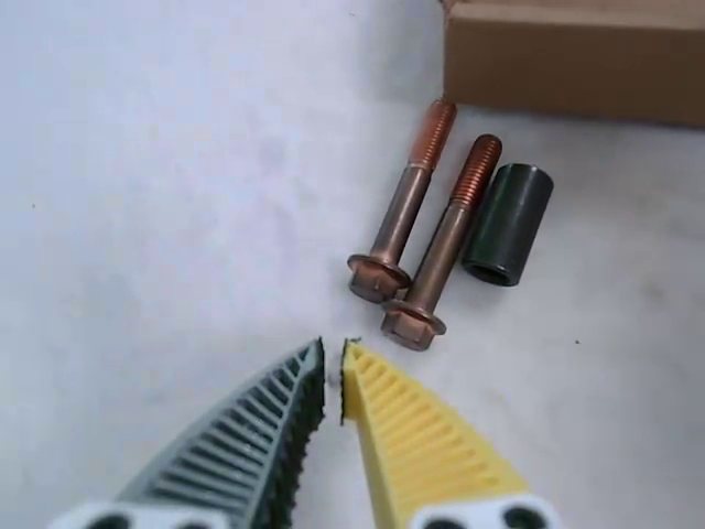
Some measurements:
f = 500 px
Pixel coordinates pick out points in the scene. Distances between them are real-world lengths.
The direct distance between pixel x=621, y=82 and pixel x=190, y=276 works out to 6.0 inches.
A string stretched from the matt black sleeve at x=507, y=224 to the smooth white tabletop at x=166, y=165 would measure 5.1 inches.
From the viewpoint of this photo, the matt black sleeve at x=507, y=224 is 5.7 inches away.
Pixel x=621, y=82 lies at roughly 5.9 inches from the camera.
